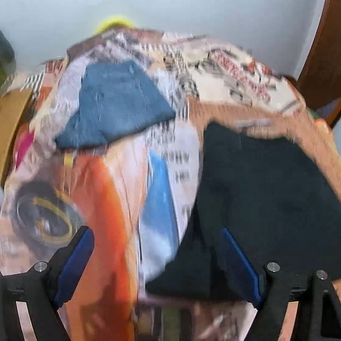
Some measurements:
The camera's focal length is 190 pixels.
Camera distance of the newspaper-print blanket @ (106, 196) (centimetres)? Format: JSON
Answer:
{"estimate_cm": 28.1}
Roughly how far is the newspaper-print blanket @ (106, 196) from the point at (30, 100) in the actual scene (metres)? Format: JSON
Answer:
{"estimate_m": 0.561}
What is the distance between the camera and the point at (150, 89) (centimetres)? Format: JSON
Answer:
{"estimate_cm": 42.3}
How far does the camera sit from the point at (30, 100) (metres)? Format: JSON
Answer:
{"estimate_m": 0.511}
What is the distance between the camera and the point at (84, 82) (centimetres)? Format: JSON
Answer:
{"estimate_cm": 42.3}
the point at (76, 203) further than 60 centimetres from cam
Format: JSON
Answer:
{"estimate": false}
